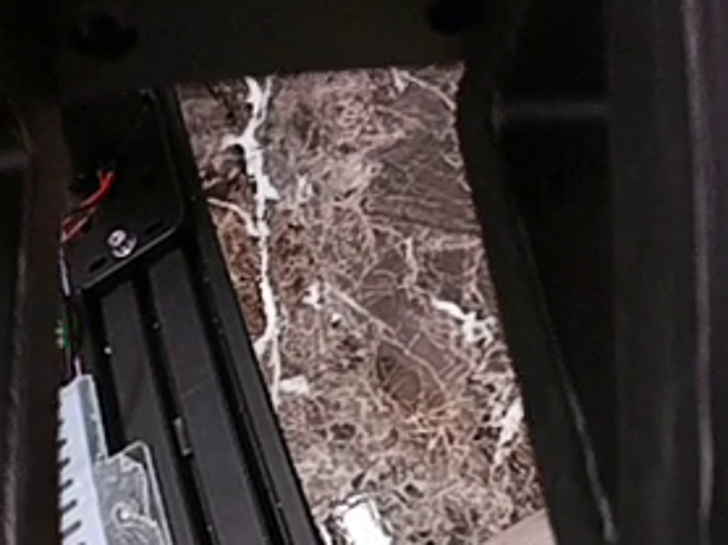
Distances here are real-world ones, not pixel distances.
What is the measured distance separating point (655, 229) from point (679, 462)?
0.041ft

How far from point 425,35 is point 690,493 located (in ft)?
0.232

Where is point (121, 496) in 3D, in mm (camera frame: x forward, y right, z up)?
(357, -102, -91)

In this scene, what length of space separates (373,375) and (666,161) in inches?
11.92

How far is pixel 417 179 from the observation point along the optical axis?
0.389 meters

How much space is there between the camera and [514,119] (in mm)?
87

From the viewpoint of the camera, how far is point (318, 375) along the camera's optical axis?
35.4 centimetres

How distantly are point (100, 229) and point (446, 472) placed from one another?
0.236 meters

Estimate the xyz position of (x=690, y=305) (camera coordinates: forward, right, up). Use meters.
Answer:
(0.044, 0.017, -0.002)

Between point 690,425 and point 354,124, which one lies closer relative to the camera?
point 690,425

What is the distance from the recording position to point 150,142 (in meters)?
0.474

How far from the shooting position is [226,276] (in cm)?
40.5

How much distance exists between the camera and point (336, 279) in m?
0.377

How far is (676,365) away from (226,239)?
1.257 feet

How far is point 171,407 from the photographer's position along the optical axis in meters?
0.384

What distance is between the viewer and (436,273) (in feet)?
1.168

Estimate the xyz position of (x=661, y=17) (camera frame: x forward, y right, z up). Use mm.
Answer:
(43, 15, 13)

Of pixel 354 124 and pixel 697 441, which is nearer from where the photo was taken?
pixel 697 441

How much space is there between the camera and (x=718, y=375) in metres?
0.045

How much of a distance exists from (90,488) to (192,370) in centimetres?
6.8
